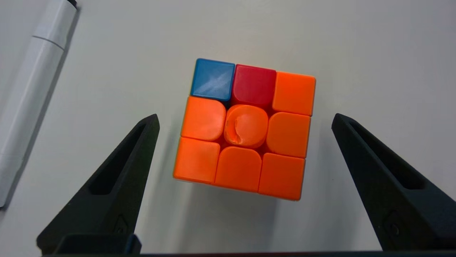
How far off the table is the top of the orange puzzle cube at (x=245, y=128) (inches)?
2.2 inches
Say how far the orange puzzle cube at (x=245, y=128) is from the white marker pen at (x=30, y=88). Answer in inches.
6.0 inches
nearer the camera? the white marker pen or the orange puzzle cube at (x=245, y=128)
the orange puzzle cube
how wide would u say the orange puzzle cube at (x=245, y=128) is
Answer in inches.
2.2 inches
